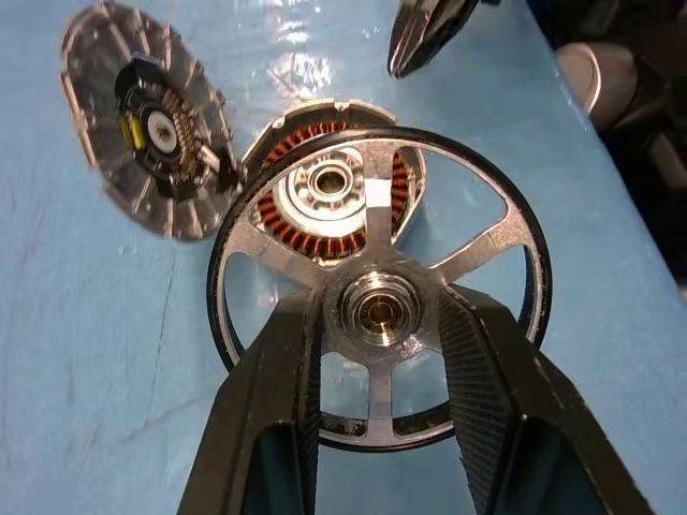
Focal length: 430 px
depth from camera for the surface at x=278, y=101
0.260 metres or so.
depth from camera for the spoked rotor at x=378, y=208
0.098 metres or so.
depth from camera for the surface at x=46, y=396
0.214 metres or so.
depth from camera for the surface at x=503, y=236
0.099 metres or so.
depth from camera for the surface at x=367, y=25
0.283 metres or so.
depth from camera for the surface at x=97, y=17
0.140 metres or so.
